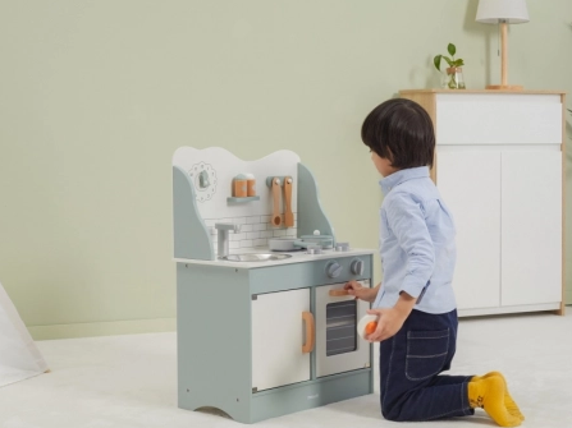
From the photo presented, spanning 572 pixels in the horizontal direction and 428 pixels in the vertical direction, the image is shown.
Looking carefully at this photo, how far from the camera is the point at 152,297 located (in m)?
4.43

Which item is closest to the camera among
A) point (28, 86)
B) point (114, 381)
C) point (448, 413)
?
point (448, 413)

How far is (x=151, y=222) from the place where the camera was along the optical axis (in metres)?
4.40

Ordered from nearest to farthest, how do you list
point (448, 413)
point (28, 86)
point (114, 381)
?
point (448, 413) → point (114, 381) → point (28, 86)

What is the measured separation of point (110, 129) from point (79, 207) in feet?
1.20

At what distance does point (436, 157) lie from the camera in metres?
4.45

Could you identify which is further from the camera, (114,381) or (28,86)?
(28,86)

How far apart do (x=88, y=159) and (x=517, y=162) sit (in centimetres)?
197

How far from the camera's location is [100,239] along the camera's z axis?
14.2 feet

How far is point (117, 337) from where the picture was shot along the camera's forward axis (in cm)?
429

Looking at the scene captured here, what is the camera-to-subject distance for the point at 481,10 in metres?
4.65

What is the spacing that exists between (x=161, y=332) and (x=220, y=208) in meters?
1.37

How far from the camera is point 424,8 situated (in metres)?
4.75

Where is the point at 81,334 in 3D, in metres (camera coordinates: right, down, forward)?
(-0.89, 0.52, 4.31)

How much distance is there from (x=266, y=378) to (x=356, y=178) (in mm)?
1891

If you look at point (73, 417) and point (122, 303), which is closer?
point (73, 417)

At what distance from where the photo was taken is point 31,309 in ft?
14.0

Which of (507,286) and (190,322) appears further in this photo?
(507,286)

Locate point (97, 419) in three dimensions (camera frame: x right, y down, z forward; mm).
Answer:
(-566, 620, 2995)

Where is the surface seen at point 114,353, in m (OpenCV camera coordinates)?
(-0.68, 0.56, 3.96)

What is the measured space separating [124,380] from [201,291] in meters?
0.65

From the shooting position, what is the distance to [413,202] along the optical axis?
289cm

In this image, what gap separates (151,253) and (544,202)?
6.11 ft
